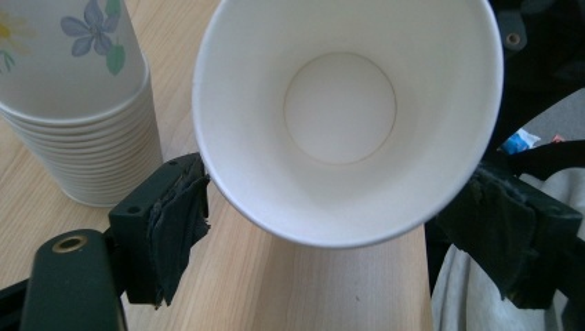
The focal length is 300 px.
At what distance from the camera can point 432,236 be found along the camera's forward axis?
11.09 inches

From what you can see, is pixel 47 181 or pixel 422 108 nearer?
pixel 422 108

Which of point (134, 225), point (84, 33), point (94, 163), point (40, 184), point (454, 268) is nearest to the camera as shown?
point (134, 225)

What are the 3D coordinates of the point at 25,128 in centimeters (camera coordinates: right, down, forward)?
(-12.7, -1.7, 14.1)

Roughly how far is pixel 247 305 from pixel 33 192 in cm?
16.7

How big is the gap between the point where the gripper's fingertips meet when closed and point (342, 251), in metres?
0.14

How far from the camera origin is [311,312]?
20.9 cm

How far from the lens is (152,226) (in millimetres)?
68

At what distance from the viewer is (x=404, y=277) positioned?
0.789 ft

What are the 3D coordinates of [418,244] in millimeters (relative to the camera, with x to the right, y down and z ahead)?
(112, 70, 261)

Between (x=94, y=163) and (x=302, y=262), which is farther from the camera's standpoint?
(x=302, y=262)

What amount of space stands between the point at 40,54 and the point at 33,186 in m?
0.14

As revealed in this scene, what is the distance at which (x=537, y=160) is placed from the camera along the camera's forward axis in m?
0.31

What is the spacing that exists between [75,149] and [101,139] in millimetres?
14

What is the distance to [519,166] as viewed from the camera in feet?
1.06

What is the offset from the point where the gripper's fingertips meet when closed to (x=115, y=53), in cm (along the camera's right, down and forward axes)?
(-8.9, -5.6, 1.9)

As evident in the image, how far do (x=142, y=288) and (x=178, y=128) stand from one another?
21.2cm

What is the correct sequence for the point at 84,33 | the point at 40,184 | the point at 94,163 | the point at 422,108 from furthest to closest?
the point at 40,184, the point at 94,163, the point at 84,33, the point at 422,108

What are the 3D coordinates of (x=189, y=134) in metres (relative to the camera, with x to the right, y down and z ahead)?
(-0.089, -0.027, 0.262)

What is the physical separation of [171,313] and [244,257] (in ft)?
0.19

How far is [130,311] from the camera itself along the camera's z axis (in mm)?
183

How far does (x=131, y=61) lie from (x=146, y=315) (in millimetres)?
149

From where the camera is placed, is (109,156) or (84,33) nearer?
(84,33)

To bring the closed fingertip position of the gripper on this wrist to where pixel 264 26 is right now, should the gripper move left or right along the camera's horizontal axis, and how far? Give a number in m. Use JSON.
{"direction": "left", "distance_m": 0.019}

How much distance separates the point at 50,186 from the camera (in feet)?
0.69

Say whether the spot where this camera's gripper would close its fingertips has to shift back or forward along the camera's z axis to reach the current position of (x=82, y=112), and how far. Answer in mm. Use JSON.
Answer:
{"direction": "forward", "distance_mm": 24}

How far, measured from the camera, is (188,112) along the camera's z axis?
275 millimetres
